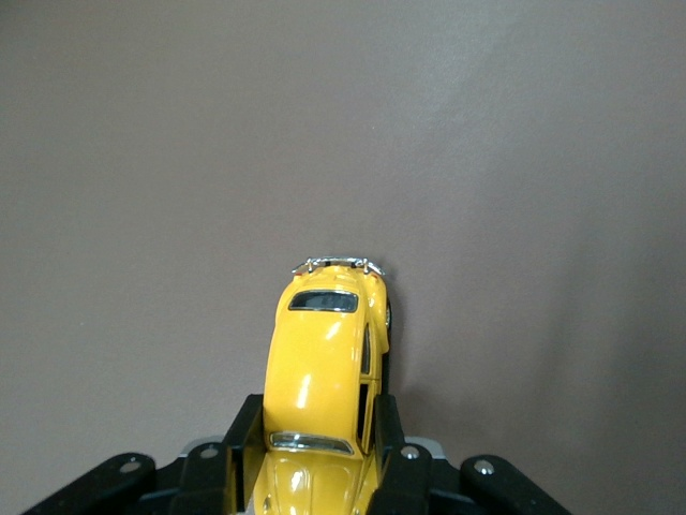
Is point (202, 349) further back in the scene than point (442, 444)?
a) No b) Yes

b) Yes

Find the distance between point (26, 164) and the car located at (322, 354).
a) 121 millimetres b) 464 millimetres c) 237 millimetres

c) 237 millimetres

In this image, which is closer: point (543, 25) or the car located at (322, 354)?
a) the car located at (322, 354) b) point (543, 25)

a) the car located at (322, 354)

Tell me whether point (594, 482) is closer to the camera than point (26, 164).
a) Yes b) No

a) Yes

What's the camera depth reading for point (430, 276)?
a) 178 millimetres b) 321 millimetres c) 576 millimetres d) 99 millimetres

a) 178 millimetres

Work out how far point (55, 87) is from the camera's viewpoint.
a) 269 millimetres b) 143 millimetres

a) 269 millimetres

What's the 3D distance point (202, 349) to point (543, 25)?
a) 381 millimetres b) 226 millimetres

b) 226 millimetres

